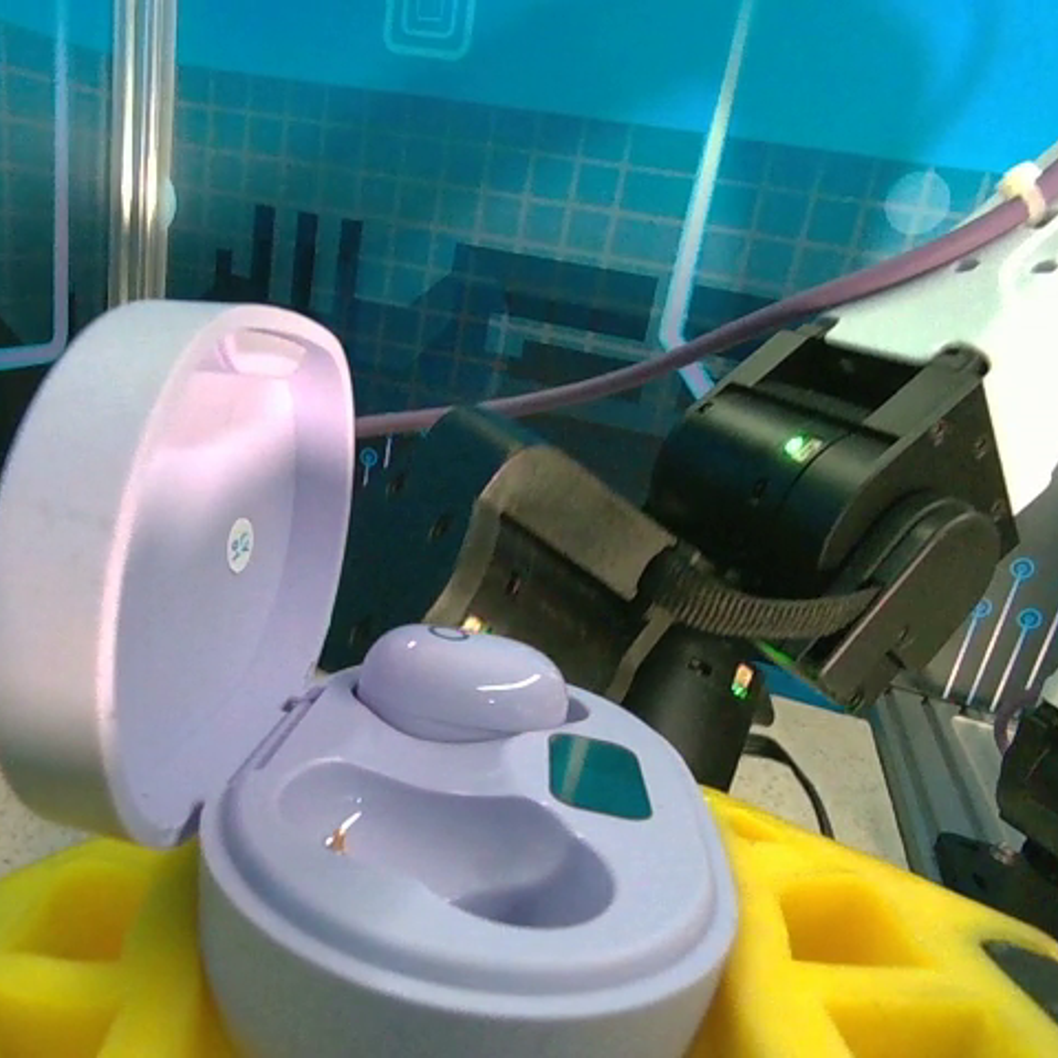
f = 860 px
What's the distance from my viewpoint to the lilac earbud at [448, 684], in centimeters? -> ~7.8 centimeters
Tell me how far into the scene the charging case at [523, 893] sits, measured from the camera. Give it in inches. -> ~2.5 inches
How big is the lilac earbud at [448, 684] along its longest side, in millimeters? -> ~20 millimeters
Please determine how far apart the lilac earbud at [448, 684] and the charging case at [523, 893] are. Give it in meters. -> ~0.021 meters
